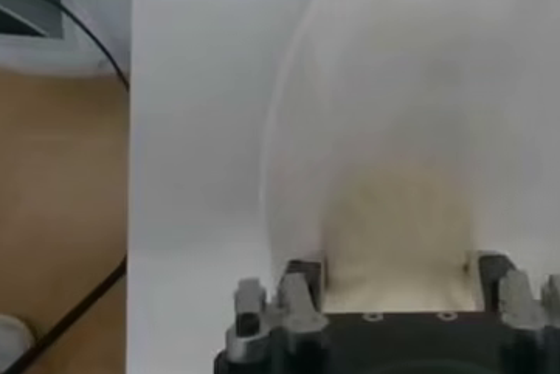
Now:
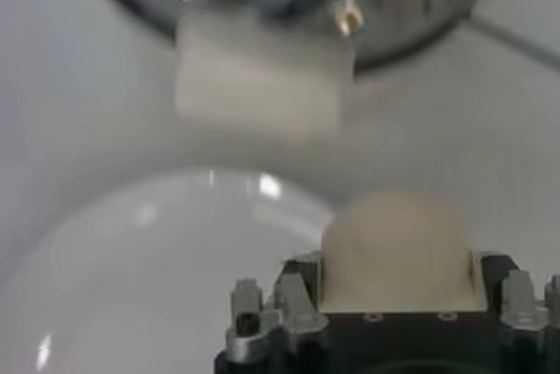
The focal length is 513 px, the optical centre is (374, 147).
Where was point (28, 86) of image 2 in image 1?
out of view
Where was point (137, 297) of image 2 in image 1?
[484, 63]
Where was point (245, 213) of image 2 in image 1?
out of view
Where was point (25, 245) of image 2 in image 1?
out of view
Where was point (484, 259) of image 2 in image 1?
on the gripper
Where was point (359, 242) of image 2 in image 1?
moved
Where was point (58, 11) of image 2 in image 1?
out of view
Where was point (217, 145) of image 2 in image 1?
out of view
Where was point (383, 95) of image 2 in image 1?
out of view
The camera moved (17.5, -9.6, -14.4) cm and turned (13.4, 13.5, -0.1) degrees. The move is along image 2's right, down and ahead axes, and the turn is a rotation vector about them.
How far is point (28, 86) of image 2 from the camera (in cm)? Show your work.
Match in image 1: out of view, so can't triangulate
Depth by eye ≈ 39.9 cm
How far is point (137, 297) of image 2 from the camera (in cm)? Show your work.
Match in image 1: (484, 63)
Lens distortion: small
Corrected for the turn = (484, 63) rotated by (-13.4, -13.5, 0.1) degrees = (360, 185)
Shift in x = 360 - 137 = 223 px
Pixels from centre = 360 - 374 = -14 px
Depth = (focal length · move right - pixels from centre · move ahead) / shift = (513 · 17.5 - (-14) · (-14.4)) / 223 = (8977.5 - 201.6) / 223 = 8775.9 / 223 = 39.4 cm
